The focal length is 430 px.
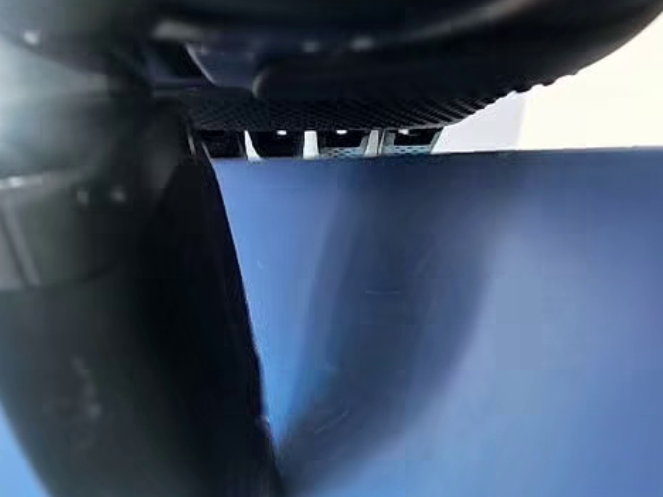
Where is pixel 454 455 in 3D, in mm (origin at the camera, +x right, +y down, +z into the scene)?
(23, 38, 79)

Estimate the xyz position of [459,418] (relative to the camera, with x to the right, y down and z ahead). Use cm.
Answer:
(2.4, 3.2, 7.9)

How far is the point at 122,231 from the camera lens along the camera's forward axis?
0.048 m

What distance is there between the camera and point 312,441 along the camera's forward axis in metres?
0.091

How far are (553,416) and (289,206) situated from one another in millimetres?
64

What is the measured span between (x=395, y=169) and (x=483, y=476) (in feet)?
0.197

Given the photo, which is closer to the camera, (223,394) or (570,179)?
(223,394)

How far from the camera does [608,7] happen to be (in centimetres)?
6.5

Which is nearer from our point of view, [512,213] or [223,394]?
[223,394]

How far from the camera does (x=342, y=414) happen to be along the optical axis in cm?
8.5

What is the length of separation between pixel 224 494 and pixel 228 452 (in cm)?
1.1

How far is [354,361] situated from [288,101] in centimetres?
5.1

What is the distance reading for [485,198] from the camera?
0.085 m

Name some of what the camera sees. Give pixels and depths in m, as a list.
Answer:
- blue cover (527, 371): 0.080 m

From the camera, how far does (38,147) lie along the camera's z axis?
1.79 inches

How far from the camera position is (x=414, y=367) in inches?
3.24

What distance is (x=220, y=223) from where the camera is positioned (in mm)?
64
